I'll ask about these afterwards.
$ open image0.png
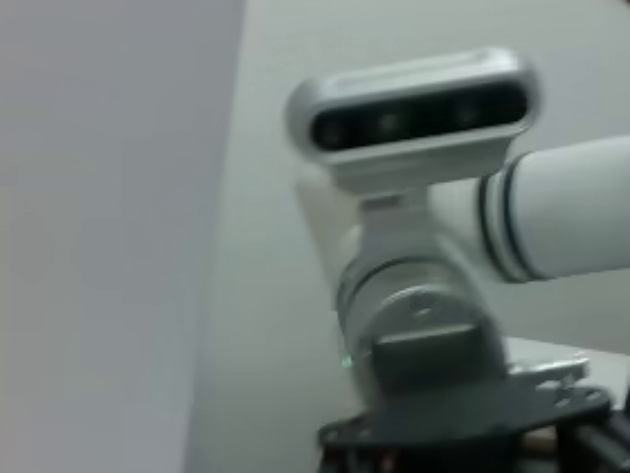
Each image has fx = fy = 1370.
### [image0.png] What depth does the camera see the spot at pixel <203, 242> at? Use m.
Around 0.81 meters.

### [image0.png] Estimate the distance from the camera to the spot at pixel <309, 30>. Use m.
Around 2.51 meters.

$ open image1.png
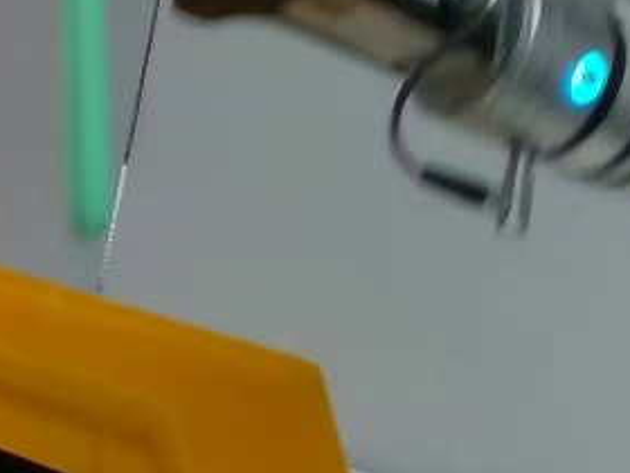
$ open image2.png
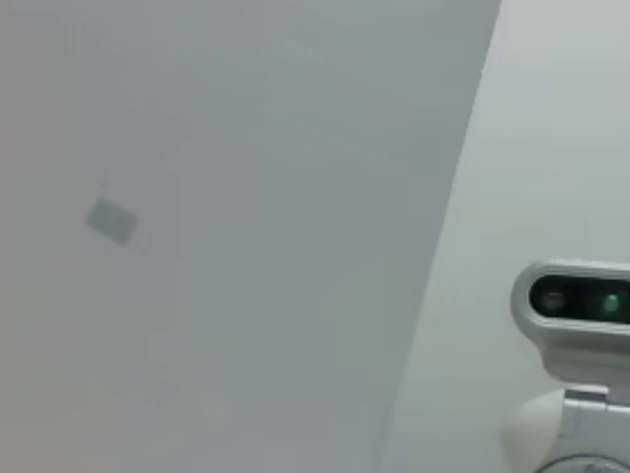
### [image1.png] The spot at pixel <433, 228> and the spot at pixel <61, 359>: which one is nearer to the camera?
The spot at pixel <61, 359>.

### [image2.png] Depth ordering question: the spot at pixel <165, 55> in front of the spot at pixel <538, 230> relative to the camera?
Yes.

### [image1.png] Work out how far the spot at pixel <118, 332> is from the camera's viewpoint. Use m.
Around 0.59 meters.

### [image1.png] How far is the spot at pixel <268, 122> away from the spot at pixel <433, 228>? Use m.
Around 0.12 meters.

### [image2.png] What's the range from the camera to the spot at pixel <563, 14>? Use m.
Around 2.52 meters.

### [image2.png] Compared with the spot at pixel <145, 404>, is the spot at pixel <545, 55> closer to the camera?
No.

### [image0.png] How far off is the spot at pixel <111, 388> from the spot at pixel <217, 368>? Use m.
Around 1.80 meters.

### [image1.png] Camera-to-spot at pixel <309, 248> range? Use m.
Around 0.87 meters.

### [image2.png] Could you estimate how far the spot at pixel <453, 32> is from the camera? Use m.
Around 0.81 meters.

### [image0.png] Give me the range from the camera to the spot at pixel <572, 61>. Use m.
Around 2.53 meters.

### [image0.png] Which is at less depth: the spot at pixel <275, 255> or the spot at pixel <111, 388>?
The spot at pixel <111, 388>.

